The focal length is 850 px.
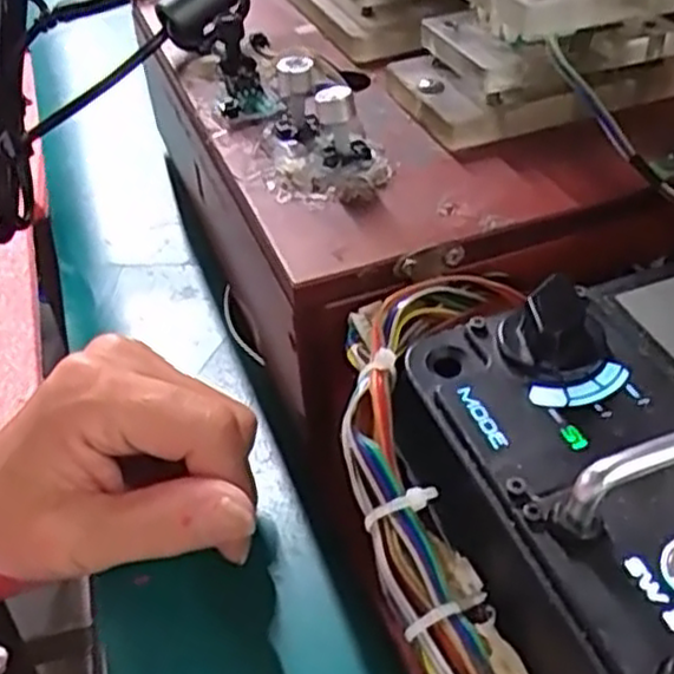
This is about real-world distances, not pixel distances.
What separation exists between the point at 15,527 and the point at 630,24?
22.4 cm

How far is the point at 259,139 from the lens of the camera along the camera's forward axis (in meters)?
0.259

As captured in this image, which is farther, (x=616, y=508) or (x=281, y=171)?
(x=281, y=171)

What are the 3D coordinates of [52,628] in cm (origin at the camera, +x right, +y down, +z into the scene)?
(-30.7, 31.4, 94.2)

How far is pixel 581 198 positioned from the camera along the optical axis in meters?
0.225

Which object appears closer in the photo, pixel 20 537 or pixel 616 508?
pixel 616 508

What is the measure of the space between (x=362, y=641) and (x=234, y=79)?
0.591 ft

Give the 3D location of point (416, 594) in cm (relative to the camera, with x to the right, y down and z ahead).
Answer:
(1.5, 4.9, 16.4)

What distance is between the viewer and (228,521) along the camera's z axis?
8.30 inches

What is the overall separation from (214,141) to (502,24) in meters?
0.095

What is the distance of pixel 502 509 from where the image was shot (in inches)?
6.31

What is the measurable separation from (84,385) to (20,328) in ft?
1.535

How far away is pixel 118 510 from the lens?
218mm

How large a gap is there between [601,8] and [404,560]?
0.167 m

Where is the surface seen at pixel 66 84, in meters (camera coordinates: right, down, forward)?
(-0.213, -0.199, 0.665)

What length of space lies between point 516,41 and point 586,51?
1.10 inches

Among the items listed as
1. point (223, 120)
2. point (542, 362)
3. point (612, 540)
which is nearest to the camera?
point (612, 540)

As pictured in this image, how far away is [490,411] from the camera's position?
0.174 meters

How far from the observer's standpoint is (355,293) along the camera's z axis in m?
0.213

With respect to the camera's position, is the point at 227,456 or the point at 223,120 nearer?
the point at 227,456

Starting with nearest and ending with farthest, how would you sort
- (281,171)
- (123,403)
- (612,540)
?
(612,540)
(123,403)
(281,171)

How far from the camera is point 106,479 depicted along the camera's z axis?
229mm

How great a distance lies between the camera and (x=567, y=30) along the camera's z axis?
23.5cm
